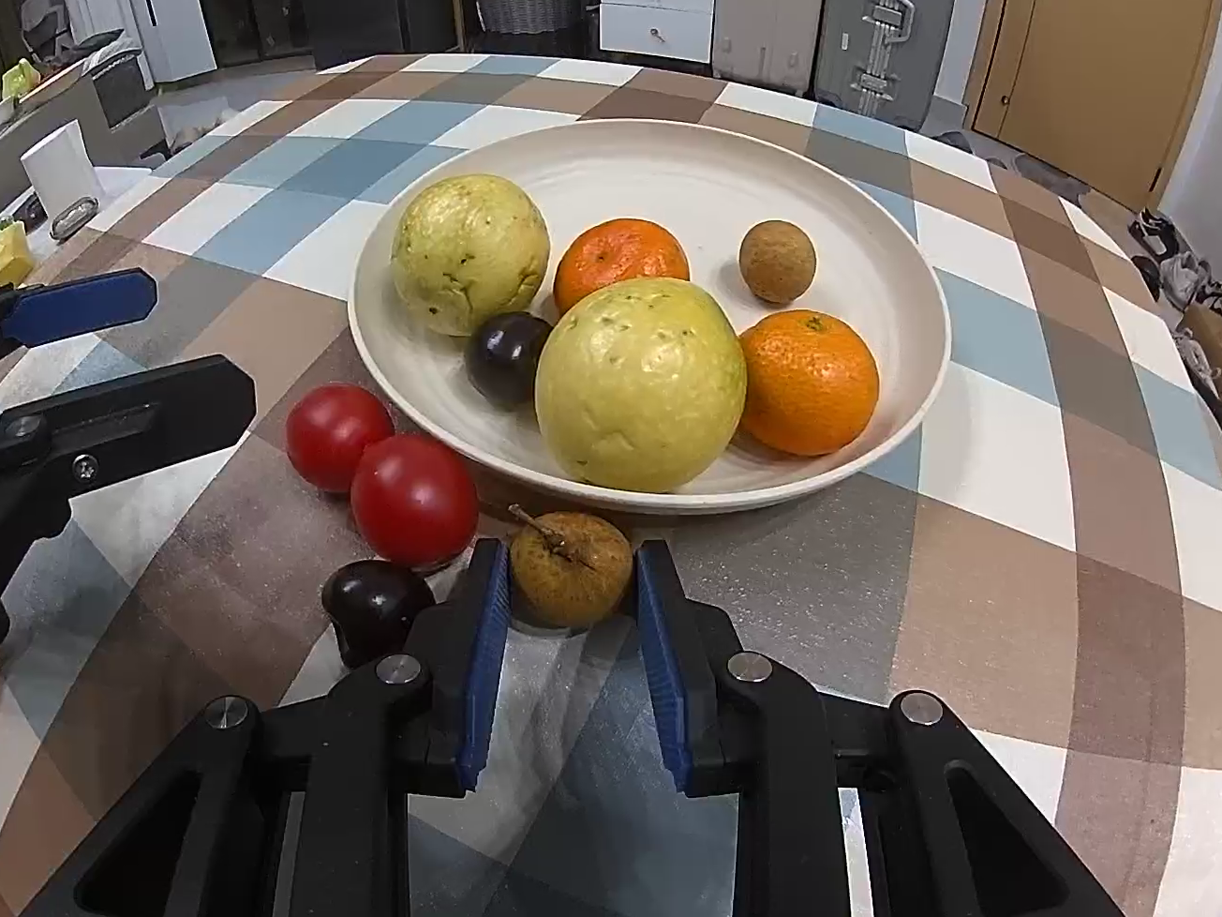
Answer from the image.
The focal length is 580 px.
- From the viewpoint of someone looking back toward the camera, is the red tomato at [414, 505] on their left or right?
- right
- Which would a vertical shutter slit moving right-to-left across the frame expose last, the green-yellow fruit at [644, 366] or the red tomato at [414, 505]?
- the red tomato
